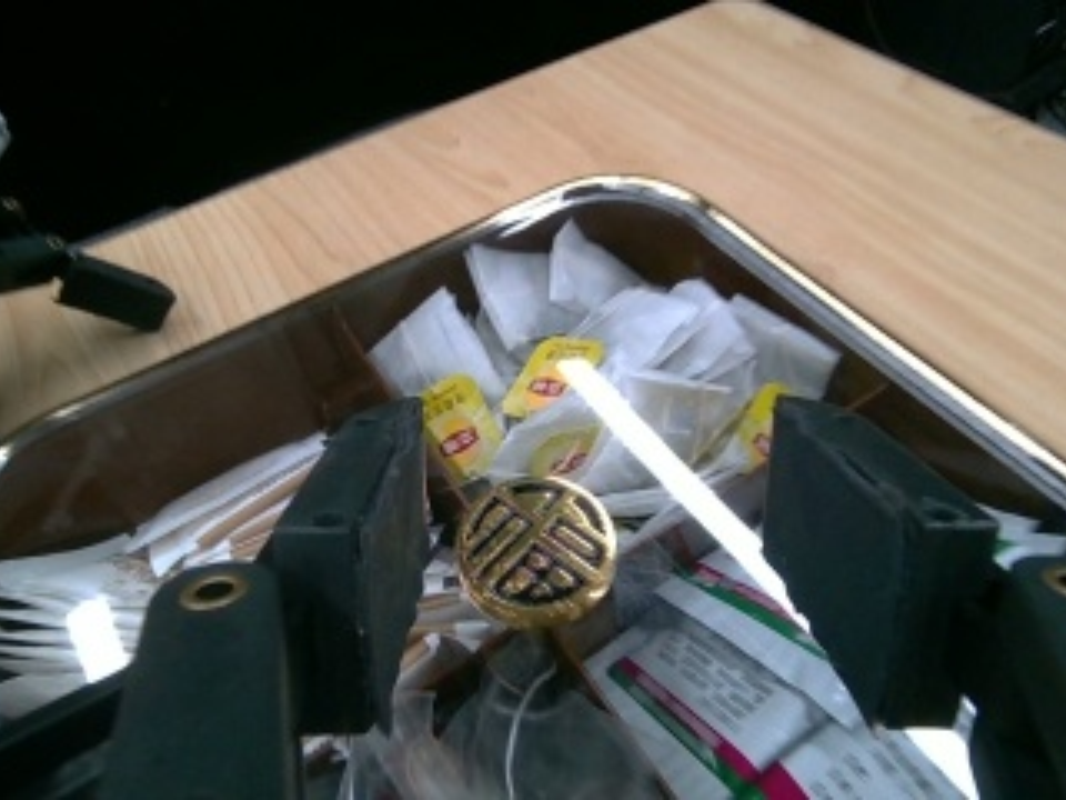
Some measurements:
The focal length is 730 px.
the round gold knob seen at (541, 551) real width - 33 mm
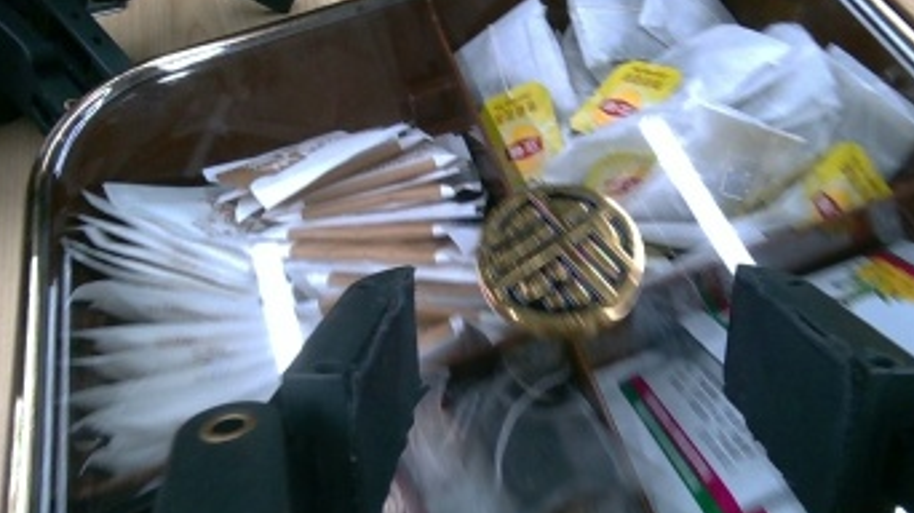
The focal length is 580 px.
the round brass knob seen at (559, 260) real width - 33 mm
